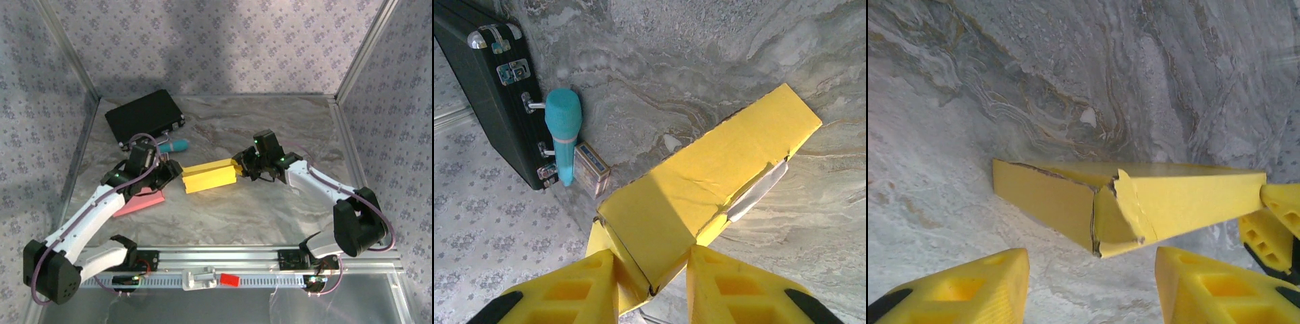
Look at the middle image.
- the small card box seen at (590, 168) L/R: left
